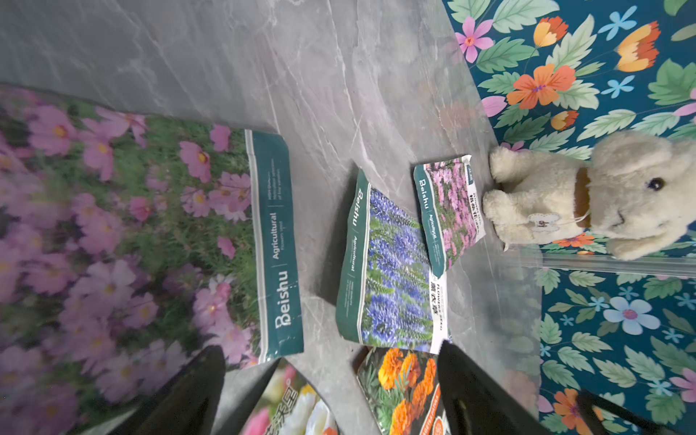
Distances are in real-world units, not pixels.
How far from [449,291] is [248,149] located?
10.70 inches

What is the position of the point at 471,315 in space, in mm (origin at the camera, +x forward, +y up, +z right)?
(335, -125, 185)

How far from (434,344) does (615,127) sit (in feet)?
1.62

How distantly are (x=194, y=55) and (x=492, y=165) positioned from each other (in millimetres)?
460

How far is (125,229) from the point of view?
0.312 ft

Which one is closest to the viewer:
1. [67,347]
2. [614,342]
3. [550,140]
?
[67,347]

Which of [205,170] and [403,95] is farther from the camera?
[403,95]

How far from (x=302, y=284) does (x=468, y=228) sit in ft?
0.87

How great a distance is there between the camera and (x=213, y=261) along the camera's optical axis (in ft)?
0.37

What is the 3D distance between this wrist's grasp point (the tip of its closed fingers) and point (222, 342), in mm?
56

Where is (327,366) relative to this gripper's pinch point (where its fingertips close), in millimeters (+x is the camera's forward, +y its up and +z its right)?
(65, -40, -6)

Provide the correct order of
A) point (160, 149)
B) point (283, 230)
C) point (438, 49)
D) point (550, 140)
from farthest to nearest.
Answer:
1. point (550, 140)
2. point (438, 49)
3. point (283, 230)
4. point (160, 149)

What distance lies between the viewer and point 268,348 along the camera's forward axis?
0.418ft

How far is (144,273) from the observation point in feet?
0.32

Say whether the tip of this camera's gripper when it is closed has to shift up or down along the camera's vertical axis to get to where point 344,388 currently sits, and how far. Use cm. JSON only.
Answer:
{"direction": "down", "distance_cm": 6.0}

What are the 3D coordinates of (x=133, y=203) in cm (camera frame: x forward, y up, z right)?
(9.7, 0.6, -8.1)

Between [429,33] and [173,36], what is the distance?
29.5cm

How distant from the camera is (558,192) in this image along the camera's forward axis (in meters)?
0.34

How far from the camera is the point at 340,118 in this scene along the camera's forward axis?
0.599ft

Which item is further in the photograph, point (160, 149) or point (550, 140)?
point (550, 140)

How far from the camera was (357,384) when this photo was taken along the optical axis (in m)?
0.18

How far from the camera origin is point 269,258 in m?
0.13

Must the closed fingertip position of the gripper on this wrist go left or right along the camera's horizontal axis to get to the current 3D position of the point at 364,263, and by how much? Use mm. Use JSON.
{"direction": "right", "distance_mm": 19}

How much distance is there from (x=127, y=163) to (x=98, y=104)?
23 millimetres

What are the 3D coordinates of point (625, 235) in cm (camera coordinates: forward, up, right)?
(30.7, -1.9, 36.5)

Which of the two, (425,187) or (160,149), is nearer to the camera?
(160,149)

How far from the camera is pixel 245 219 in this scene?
126 millimetres
